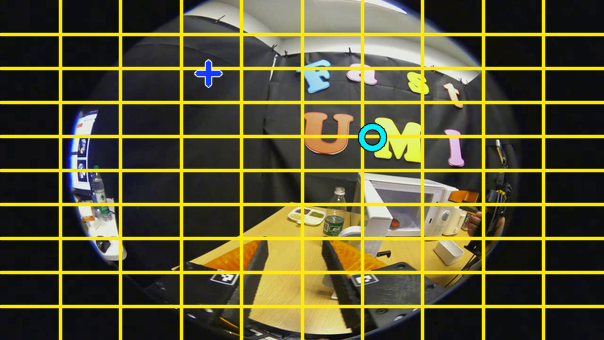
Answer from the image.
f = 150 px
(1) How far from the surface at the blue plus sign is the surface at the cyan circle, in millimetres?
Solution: The straight-line distance between the surface at the cyan circle and the surface at the blue plus sign is 991 mm.
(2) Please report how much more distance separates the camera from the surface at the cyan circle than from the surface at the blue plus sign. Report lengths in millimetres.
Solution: In this image, the surface at the cyan circle is behind the surface at the blue plus sign by roughly 323 mm.
